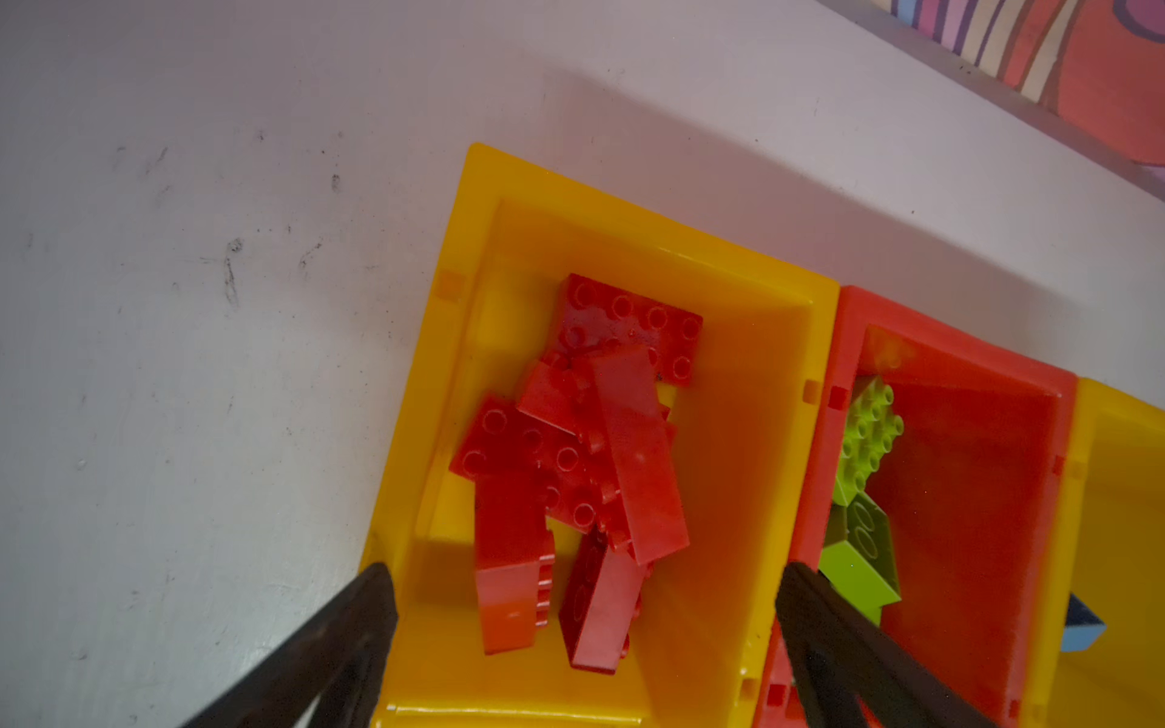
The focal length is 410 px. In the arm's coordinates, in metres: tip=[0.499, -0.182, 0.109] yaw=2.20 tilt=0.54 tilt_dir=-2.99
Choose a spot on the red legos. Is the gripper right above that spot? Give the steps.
Red legos: at (636, 454)
Where the gripper would land: (540, 507)
Offset right in the picture ≈ 0.025 m
Offset up in the picture ≈ 0.023 m
Picture right, in the arm's axes = (cos(yaw), sin(yaw)) = (cos(2.20), sin(2.20)) = (-0.589, 0.808)
Picture up, in the arm's axes = (-sin(yaw), cos(yaw)) = (-0.808, -0.589)
Move = offset right × picture right + offset up × picture up = 0.025 × (-0.589, 0.808) + 0.023 × (-0.808, -0.589) = (-0.033, 0.007) m
New position = tip + move = (0.499, -0.182) + (-0.033, 0.007) = (0.466, -0.175) m
Distance to move = √((-0.033)² + 0.007²) = 0.034 m
Lined up (within 0.02 m)? 0.034 ≥ 0.02, so no
